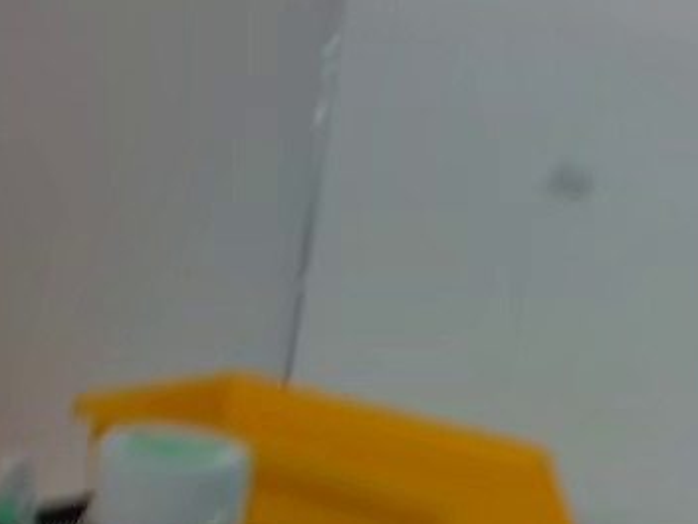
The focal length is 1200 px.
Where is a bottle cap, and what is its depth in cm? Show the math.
Position in the image: (171, 495)
Edges: (98, 479), (245, 502)
Size in pixels = sqrt((245 - 98)^2 + (502 - 479)^2) = 149 px
Real size: about 3.0 cm
Depth = focal length * real size / size in pixels = 1200 * 3.0 / 149 = 24.2 cm
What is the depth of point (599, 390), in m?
0.869
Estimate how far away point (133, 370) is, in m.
0.770
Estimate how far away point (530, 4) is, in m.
0.862
